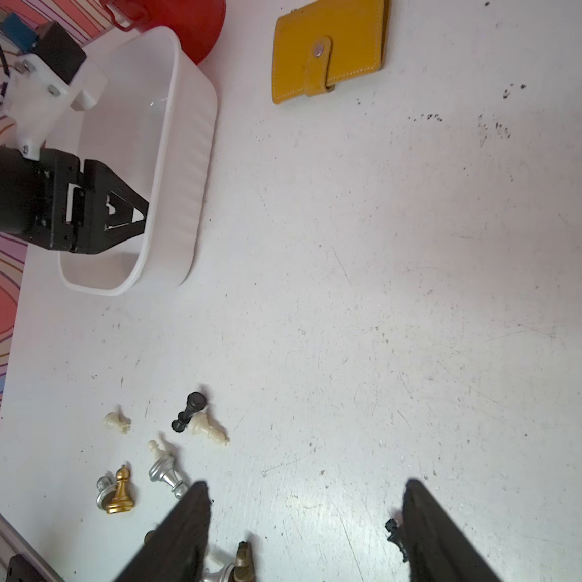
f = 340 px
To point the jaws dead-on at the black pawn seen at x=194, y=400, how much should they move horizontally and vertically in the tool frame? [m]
Move 0.108 m left and 0.129 m down.

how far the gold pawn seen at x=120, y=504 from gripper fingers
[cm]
34.9 cm from the fingertips.

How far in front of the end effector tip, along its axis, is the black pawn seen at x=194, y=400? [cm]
Approx. 18.3 cm.

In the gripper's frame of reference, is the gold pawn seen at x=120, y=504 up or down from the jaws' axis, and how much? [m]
It's 0.240 m down.

